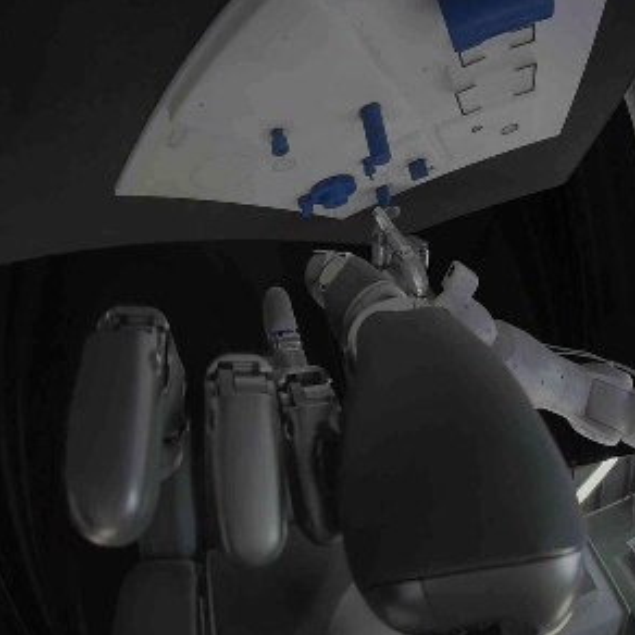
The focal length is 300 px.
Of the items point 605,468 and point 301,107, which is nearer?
point 301,107

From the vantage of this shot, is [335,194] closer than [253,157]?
No

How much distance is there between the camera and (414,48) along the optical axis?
16.3cm

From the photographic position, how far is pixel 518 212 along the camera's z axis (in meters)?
1.078

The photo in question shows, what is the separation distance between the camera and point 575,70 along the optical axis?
0.537ft

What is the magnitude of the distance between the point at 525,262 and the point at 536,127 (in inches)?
40.91

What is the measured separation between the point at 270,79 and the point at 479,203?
65.8cm

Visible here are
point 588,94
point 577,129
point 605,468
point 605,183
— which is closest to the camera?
point 588,94

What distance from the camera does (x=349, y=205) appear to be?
465 mm

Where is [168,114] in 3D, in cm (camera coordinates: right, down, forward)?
(-10.4, -11.1, 17.1)

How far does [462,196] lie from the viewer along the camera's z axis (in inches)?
22.25

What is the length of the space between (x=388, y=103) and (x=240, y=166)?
0.471 ft

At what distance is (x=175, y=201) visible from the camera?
0.294 metres

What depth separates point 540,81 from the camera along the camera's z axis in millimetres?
186

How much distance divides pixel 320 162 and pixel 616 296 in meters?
1.576

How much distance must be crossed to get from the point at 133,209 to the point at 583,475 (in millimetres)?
2290

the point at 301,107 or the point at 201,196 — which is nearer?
the point at 301,107

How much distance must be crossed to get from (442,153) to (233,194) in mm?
253

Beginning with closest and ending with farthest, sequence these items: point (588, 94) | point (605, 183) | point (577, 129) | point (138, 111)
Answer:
point (138, 111), point (588, 94), point (577, 129), point (605, 183)

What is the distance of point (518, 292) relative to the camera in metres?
1.089

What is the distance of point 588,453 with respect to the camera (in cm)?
95.8

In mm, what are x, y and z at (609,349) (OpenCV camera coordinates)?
(1446, 102, 982)

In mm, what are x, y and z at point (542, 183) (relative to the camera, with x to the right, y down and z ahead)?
(521, -267, 534)
